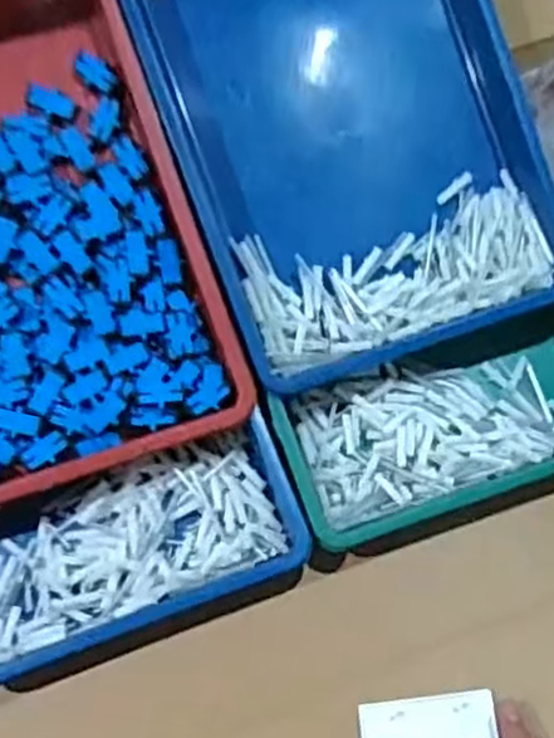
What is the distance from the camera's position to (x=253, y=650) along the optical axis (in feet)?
1.905

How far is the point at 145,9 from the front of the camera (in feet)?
2.006

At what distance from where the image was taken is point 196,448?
23.62 inches

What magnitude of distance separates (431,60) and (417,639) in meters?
0.404

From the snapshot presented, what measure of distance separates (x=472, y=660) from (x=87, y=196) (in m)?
0.403

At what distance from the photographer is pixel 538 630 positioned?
0.559 metres

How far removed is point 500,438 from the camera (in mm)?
586

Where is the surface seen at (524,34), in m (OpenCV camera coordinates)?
(0.186, -0.245, 0.671)

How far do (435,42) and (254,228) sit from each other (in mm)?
183

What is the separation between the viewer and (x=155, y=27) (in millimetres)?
611

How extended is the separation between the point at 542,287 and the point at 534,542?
0.582ft

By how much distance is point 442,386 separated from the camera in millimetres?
611

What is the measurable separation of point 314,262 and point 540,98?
22.6 cm

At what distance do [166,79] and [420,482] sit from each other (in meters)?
0.310

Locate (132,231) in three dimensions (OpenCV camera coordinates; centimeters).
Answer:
(-9.2, -8.6, 60.1)

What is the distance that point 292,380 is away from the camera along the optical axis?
1.921 feet

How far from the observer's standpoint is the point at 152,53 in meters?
0.606

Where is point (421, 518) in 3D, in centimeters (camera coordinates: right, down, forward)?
(9.8, 10.1, 57.2)
